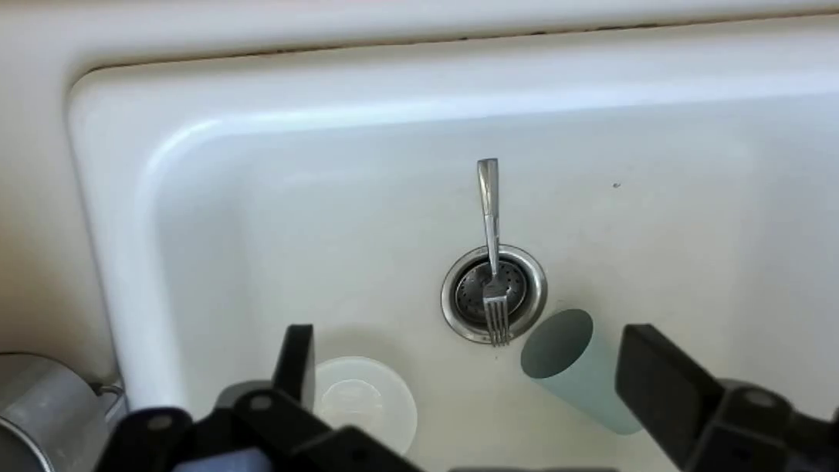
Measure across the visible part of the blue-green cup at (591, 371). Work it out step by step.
Physical size ≈ 7.4 cm
Opposite edges: (570, 405), (610, 344)
Size in pixels = √((610 − 570)² + (405 − 344)²) = 73 px
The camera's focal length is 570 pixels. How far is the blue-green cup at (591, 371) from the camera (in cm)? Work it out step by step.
Depth = focal length × physical size ÷ size in pixels = 570 × 7.4 ÷ 73 = 57.8 cm
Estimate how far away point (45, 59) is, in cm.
36.1
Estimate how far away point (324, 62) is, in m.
0.35
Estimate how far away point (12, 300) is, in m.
0.41
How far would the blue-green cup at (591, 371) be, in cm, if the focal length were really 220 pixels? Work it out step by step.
Depth = focal length × physical size ÷ size in pixels = 220 × 7.4 ÷ 73 = 22.3 cm
